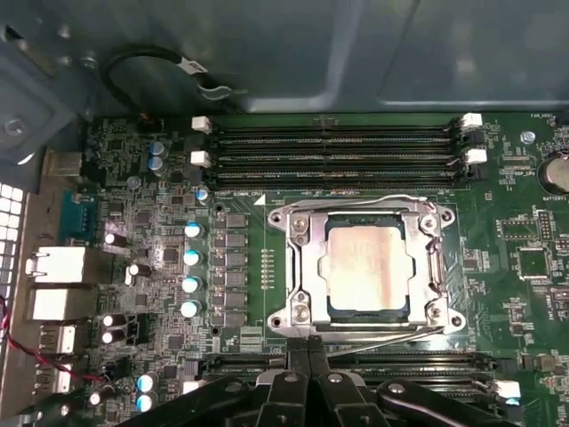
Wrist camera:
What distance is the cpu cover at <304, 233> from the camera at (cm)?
Somewhere near 19.0 cm.

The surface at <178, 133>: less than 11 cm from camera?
no

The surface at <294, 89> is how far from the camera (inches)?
Its depth is about 7.6 in.

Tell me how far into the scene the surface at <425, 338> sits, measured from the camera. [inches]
The camera is 7.1 in from the surface at <425, 338>.

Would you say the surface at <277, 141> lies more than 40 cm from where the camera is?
no

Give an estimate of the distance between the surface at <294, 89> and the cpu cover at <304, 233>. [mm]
It comes to 79 mm.

